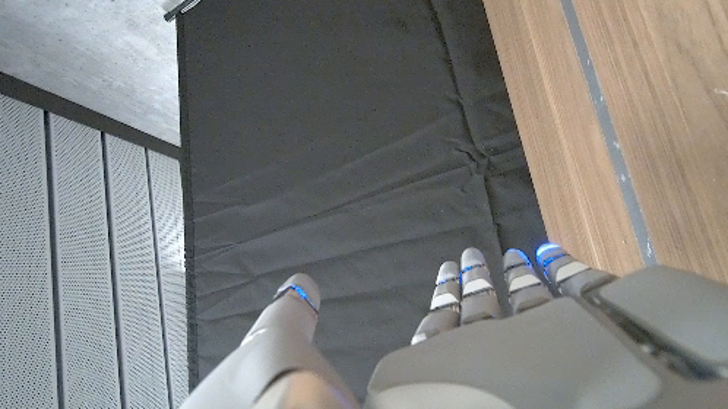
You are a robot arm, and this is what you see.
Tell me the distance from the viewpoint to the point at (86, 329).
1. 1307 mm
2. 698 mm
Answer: 1. 1307 mm
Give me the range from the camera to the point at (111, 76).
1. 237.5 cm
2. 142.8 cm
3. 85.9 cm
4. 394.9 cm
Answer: 2. 142.8 cm
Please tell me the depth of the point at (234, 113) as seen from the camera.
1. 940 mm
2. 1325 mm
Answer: 1. 940 mm
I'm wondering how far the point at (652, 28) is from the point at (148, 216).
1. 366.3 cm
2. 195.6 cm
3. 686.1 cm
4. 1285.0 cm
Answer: 2. 195.6 cm
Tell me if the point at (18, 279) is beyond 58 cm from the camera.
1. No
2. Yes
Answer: 2. Yes
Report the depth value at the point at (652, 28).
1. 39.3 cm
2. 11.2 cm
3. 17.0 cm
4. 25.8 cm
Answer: 3. 17.0 cm
